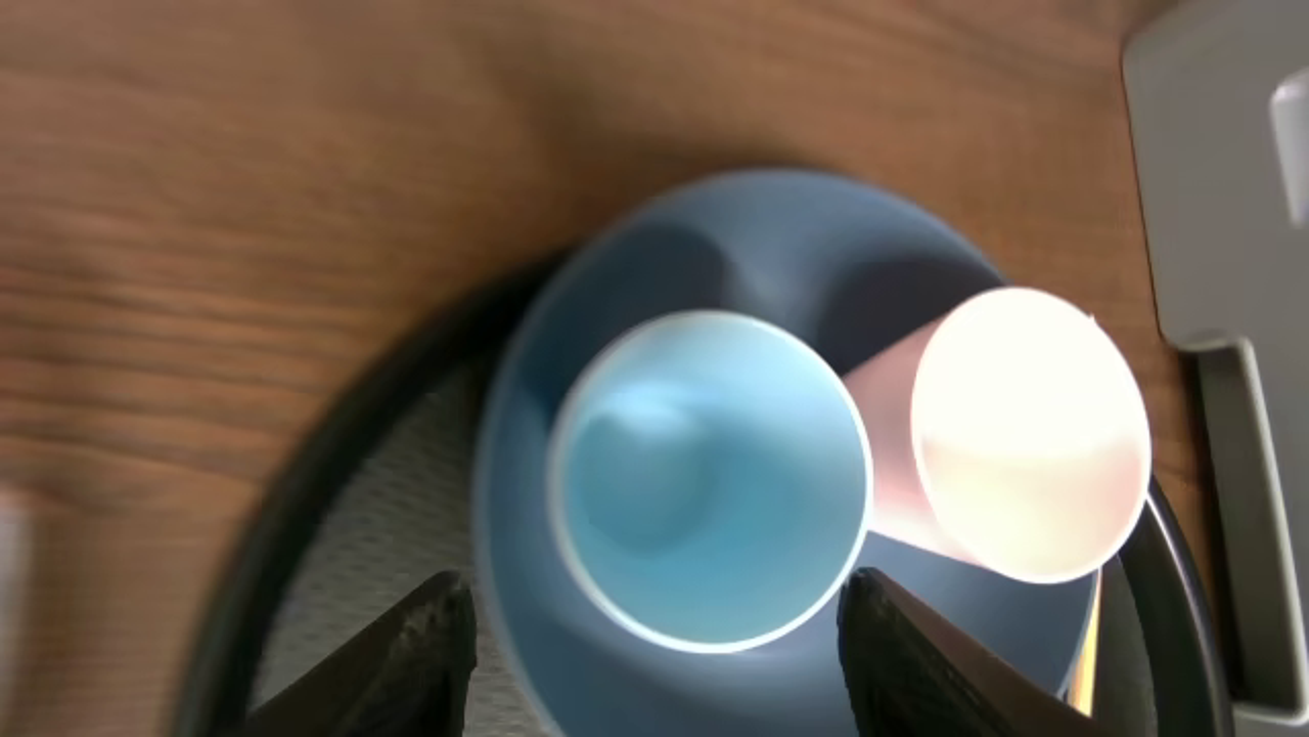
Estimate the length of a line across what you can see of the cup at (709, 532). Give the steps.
Real span ≈ 7.6 cm
Edges: (709, 312), (709, 652)
Apparent span = 652 − 312 = 340 px
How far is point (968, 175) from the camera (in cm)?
30.0
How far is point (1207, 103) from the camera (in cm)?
29.3
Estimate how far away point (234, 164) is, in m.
0.222
